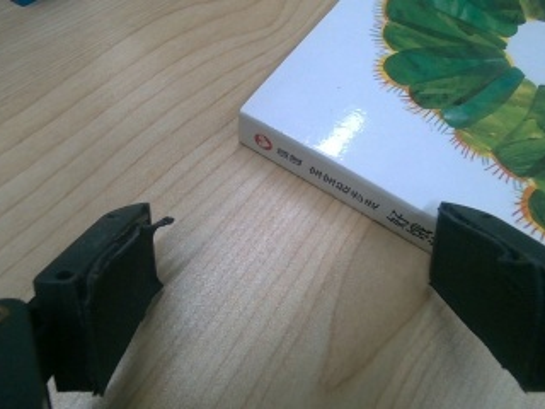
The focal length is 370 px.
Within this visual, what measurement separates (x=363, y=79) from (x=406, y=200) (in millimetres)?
46

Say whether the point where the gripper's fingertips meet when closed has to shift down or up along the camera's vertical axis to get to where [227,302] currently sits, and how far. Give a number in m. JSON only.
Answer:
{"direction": "down", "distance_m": 0.019}

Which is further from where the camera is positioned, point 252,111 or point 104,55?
point 104,55

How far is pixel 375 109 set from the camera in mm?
119

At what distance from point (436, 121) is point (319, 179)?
0.136ft

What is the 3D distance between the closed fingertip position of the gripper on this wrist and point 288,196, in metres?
0.011

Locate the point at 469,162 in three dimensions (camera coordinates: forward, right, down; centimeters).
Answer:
(11.2, 5.8, -1.2)

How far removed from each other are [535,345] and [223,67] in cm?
12.8

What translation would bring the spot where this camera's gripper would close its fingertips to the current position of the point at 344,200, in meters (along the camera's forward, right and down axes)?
(0.004, 0.018, -0.009)

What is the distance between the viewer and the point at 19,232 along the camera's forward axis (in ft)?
0.343

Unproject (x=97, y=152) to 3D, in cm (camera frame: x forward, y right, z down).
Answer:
(12.0, -5.8, -1.7)

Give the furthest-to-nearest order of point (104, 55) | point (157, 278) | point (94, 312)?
point (104, 55) → point (157, 278) → point (94, 312)

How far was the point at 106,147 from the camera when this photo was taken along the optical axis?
0.397ft

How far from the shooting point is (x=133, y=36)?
0.482ft

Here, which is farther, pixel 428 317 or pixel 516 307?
pixel 428 317

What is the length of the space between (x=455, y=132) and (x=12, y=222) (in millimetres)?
137

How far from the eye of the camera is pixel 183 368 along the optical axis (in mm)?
92

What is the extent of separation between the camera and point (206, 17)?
6.14 inches

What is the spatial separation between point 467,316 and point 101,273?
76 mm

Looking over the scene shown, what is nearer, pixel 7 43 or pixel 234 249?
pixel 234 249

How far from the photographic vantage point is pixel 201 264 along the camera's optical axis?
106mm

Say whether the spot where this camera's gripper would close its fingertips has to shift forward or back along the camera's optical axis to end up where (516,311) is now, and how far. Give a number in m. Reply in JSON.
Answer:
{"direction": "back", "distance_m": 0.046}

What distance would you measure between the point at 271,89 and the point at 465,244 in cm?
7.3

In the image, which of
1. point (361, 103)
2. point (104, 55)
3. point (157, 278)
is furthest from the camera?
point (104, 55)

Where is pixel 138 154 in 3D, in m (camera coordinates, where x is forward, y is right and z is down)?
(0.121, -0.045, -0.017)

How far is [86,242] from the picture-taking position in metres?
0.069

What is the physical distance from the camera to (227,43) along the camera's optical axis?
15.0 centimetres
